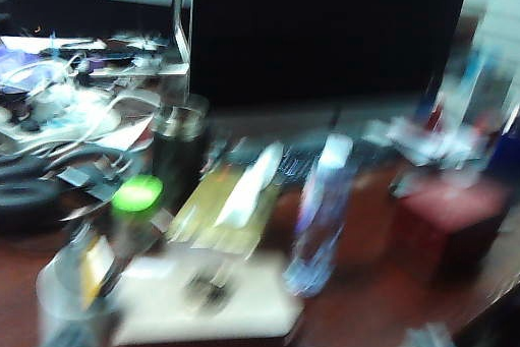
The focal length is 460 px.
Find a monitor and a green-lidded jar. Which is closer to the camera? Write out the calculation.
Monitor: pixel (322, 6), depth: about 79.7 cm
Green-lidded jar: pixel (135, 194), depth: about 59.1 cm
Compare the depths: 59.1 < 79.7
Closer to the camera: green-lidded jar
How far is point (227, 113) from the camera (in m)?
0.771
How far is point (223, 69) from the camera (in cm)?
73.3
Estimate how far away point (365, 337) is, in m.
0.551
